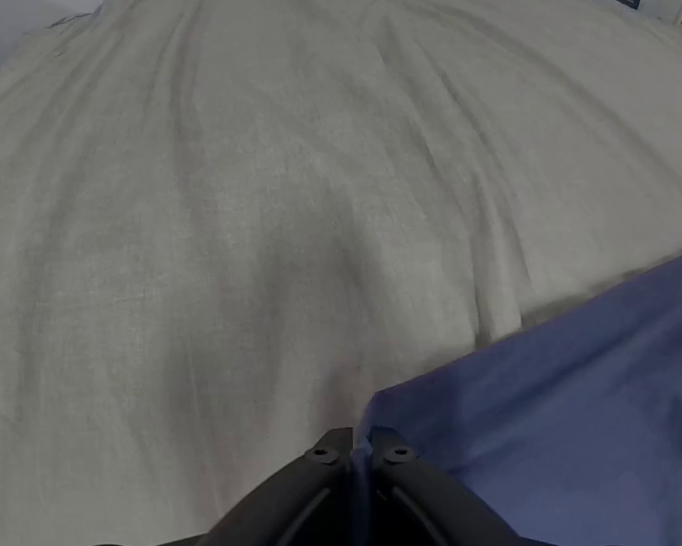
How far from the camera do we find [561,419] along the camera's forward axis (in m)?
0.12

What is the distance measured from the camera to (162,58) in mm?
276

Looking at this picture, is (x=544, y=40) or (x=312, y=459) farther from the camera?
(x=544, y=40)

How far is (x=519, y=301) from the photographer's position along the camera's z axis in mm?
142

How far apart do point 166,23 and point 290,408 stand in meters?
0.47

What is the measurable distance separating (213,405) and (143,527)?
5.9 centimetres

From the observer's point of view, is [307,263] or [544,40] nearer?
[307,263]

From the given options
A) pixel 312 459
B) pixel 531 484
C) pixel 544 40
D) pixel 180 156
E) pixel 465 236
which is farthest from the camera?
pixel 544 40

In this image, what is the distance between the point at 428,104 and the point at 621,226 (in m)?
0.14

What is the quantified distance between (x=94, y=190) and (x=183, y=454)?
16.6cm

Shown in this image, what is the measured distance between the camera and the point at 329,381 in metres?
0.13

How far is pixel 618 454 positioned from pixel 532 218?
4.91 inches

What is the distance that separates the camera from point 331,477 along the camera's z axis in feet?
0.26

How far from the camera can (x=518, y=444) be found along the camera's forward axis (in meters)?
0.12

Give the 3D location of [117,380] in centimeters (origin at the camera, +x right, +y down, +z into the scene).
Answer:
(-9.5, 4.5, 12.7)

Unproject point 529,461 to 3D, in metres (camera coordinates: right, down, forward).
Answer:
(0.074, 0.075, 0.115)

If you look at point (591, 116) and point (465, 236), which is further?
point (591, 116)

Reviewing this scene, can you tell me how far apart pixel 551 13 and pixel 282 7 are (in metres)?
0.39

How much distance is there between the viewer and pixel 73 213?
17.5 cm

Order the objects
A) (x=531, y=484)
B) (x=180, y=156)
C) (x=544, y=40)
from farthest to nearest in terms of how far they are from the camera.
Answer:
(x=544, y=40) > (x=180, y=156) > (x=531, y=484)

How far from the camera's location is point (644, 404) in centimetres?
12.2

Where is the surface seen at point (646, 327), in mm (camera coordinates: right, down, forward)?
(157, 28, 136)

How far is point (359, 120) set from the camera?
0.664 ft
